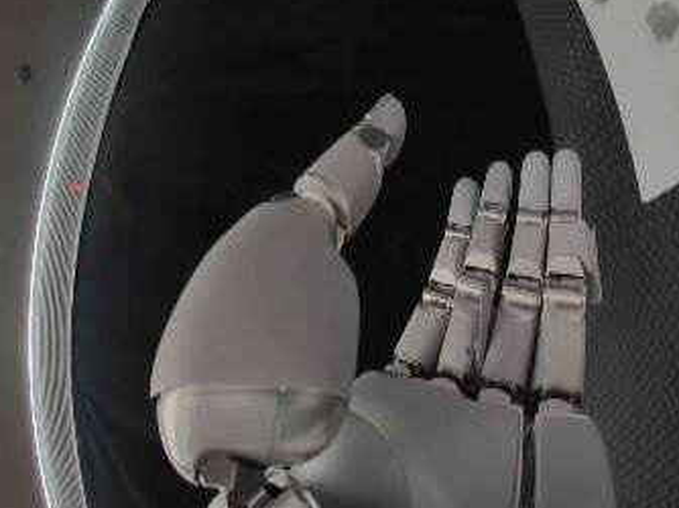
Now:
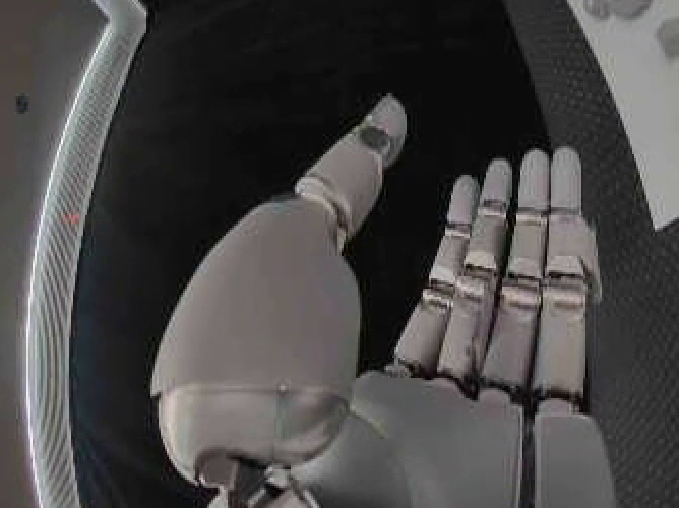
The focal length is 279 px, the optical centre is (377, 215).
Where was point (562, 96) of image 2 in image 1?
[561, 75]
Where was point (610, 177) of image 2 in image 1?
[604, 155]
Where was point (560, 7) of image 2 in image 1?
out of view
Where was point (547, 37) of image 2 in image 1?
[549, 17]
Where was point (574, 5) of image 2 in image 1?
out of view
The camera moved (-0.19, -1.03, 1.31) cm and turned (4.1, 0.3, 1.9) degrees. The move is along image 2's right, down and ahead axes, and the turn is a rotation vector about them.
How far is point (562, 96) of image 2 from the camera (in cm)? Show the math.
In image 1: (561, 75)
Lens distortion: too large to triangulate
Depth by eye: about 29.4 cm
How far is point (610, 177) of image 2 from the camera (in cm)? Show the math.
In image 1: (604, 155)
Lens distortion: too large to triangulate
Depth by eye: about 21.5 cm
